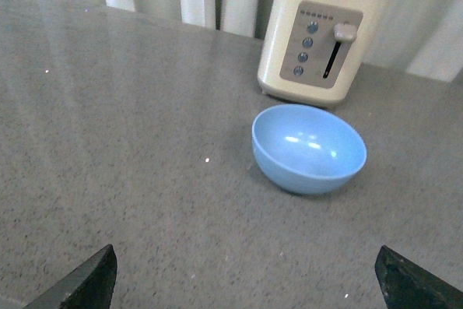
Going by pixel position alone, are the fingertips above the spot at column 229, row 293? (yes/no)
Yes
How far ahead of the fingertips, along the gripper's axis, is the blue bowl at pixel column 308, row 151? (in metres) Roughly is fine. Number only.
0.30
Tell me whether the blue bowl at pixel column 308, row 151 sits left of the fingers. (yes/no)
No
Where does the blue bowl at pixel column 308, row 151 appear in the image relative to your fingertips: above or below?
Above
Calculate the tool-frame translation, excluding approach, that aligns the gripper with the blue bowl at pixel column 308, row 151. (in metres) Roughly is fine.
right: 0.12, then down: 0.09
